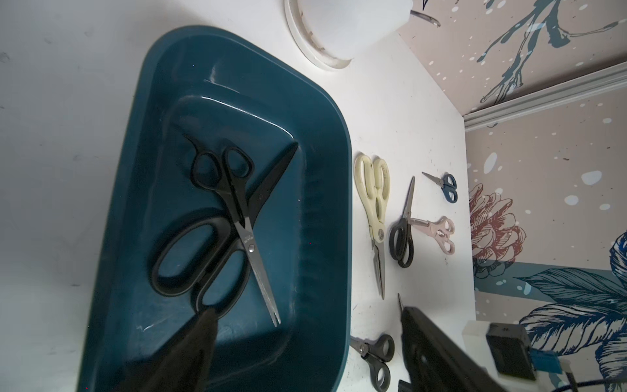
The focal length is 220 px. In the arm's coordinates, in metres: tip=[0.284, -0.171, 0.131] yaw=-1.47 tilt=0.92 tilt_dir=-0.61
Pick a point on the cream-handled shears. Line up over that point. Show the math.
Cream-handled shears: pixel (373, 204)
Where the gripper would land: (218, 277)
Error right in the image ≈ 0.216 m
Error up in the image ≈ 0.074 m
Image right, in the arm's axes = (cos(yaw), sin(yaw)) = (cos(-1.47), sin(-1.47)) = (0.101, -0.995)
Image up, in the arm's axes = (-sin(yaw), cos(yaw)) = (0.995, 0.101)
Move = error right × image right + error up × image up = 0.216 × (0.101, -0.995) + 0.074 × (0.995, 0.101) = (0.095, -0.207) m
Target = tip + move = (0.284, -0.171) + (0.095, -0.207) = (0.379, -0.378) m
Distance to move = √(0.095² + (-0.207)²) = 0.228 m
Lined up before the move (within 0.02 m)? 0.228 ≥ 0.02, so no
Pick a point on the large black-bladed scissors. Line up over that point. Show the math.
Large black-bladed scissors: pixel (262, 195)
Where the gripper would land: (218, 277)
Error right in the image ≈ 0.033 m
Error up in the image ≈ 0.066 m
Image right, in the arm's axes = (cos(yaw), sin(yaw)) = (cos(-1.47), sin(-1.47)) = (0.101, -0.995)
Image up, in the arm's axes = (-sin(yaw), cos(yaw)) = (0.995, 0.101)
Move = error right × image right + error up × image up = 0.033 × (0.101, -0.995) + 0.066 × (0.995, 0.101) = (0.069, -0.026) m
Target = tip + move = (0.284, -0.171) + (0.069, -0.026) = (0.353, -0.197) m
Distance to move = √(0.069² + (-0.026)²) = 0.074 m
Lined up before the move (within 0.02 m)? 0.074 ≥ 0.02, so no
